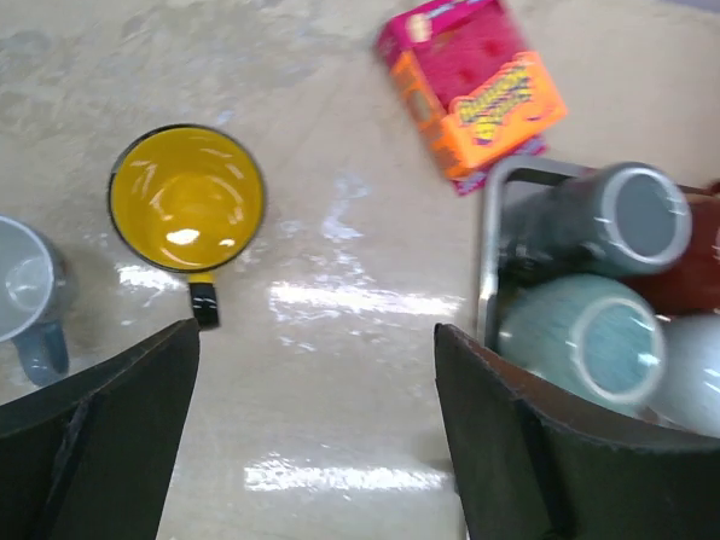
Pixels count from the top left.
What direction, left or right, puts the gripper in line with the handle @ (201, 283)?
left
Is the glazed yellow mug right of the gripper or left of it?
left
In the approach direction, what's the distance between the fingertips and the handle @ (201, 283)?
roughly 0.090 meters
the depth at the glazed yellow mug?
roughly 0.347 meters
